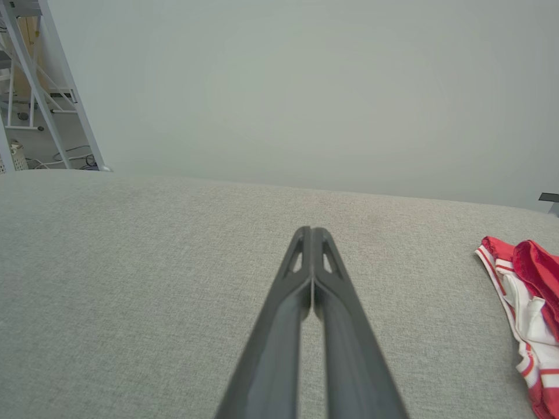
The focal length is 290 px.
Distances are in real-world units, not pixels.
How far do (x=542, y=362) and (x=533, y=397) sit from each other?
26mm

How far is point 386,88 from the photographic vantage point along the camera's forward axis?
561mm

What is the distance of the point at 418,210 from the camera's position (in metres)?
0.411

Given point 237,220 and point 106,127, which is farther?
point 106,127

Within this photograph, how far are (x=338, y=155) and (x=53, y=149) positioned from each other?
72.81 inches

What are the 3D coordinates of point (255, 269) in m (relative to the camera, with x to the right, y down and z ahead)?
(-0.025, 0.063, 0.304)

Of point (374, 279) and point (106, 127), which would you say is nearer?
point (374, 279)

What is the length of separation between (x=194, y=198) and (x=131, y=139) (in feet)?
1.560

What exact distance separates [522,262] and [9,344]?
1.561ft

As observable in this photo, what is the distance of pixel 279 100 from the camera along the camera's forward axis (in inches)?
24.89

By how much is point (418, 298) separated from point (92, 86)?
0.862 metres

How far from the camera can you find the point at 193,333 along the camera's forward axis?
0.246 meters

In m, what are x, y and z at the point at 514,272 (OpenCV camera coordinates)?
(0.237, 0.064, 0.267)

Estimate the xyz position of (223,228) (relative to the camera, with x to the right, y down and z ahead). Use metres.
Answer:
(-0.071, 0.025, 0.367)

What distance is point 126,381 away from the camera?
0.715 feet

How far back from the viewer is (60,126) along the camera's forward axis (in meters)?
2.125

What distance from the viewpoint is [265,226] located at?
0.373 metres

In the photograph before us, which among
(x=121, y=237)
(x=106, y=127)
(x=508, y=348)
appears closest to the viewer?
(x=508, y=348)

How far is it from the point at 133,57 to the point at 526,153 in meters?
0.892

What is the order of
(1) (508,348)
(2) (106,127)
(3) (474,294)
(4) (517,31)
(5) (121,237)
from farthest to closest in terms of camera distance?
1. (2) (106,127)
2. (4) (517,31)
3. (5) (121,237)
4. (3) (474,294)
5. (1) (508,348)

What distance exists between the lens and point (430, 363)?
0.699ft

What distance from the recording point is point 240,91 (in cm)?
64.3

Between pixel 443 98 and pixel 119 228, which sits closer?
pixel 119 228
